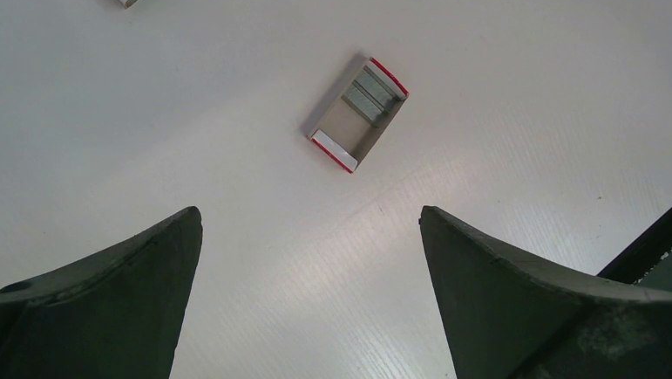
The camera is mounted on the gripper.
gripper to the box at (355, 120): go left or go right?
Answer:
right
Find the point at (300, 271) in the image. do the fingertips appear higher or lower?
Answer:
higher
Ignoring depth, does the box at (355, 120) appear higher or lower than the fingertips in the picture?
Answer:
higher
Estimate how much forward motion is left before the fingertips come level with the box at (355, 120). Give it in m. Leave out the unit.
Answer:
0.11
